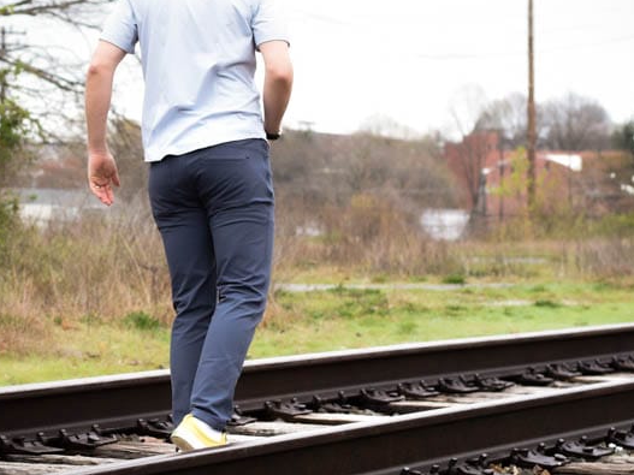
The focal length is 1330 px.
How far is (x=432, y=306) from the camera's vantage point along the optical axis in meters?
14.2

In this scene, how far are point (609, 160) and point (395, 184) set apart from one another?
32039mm

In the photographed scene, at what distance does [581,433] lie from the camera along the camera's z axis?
640 cm

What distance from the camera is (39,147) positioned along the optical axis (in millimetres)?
18984

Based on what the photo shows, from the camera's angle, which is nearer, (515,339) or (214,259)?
(214,259)

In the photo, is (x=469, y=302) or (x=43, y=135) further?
(x=43, y=135)

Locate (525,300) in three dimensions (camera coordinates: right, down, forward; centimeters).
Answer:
(245, 74, 1569)

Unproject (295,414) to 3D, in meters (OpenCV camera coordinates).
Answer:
(-0.11, 0.88, 6.62)

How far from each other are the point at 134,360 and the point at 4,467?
13.4 feet

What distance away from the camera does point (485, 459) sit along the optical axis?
5.66 metres

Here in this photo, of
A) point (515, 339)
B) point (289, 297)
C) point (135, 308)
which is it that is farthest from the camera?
point (289, 297)

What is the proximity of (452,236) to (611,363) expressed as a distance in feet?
60.6

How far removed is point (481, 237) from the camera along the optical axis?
29031 millimetres

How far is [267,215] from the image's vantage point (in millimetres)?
4831

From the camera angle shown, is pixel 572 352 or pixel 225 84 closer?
pixel 225 84

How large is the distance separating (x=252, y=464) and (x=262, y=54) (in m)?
1.46

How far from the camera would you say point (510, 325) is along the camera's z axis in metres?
12.9

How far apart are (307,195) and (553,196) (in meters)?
10.5

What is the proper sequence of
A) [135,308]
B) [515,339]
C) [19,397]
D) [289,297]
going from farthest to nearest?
[289,297]
[135,308]
[515,339]
[19,397]

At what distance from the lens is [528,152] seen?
46.5m

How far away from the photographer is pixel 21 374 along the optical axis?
8643 millimetres

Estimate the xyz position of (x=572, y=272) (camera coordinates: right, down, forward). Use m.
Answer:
(3.76, 0.51, 19.65)

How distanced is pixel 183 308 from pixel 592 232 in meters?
26.0
